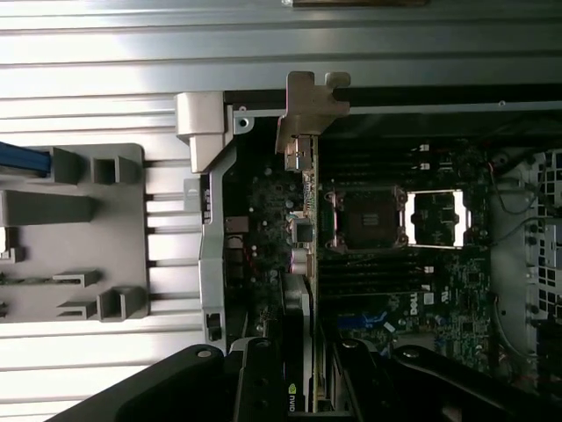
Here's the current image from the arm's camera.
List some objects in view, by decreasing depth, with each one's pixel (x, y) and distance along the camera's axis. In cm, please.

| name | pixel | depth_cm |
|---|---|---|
| gray plastic tray | [95, 269] | 40.7 |
| CPU socket | [437, 219] | 39.9 |
| blue plastic part | [363, 321] | 39.6 |
| green computer motherboard | [396, 237] | 39.5 |
| open computer chassis | [388, 220] | 39.5 |
| CPU socket | [371, 219] | 39.5 |
| blue plastic part | [17, 157] | 32.0 |

